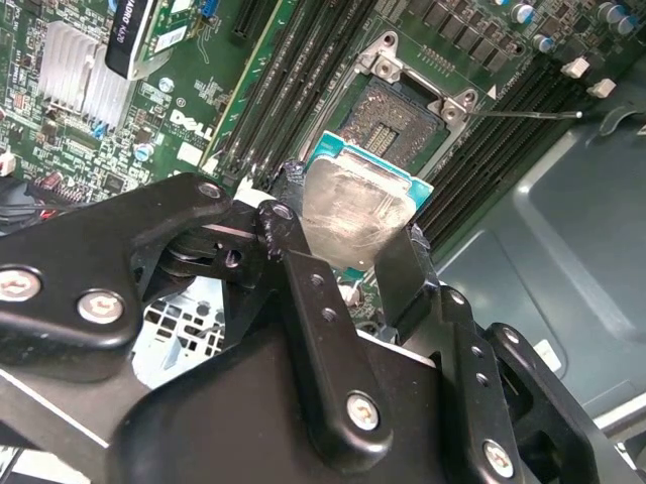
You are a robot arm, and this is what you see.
the surface at (329,171) depth (from camera): 14 cm
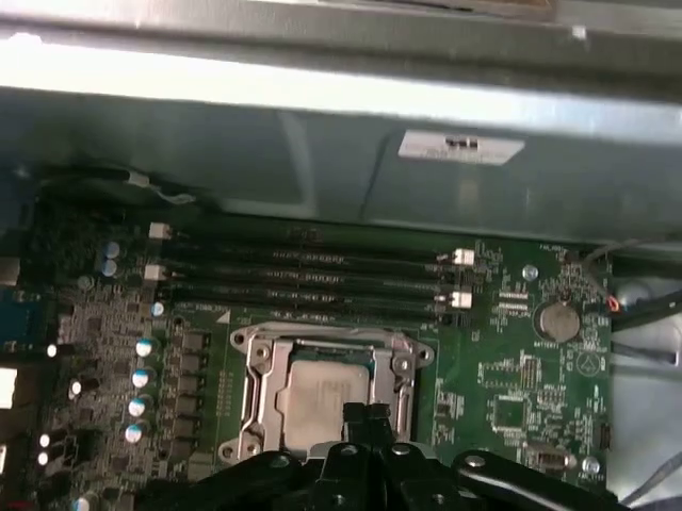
the surface at (191,87) depth (from camera): 7 cm
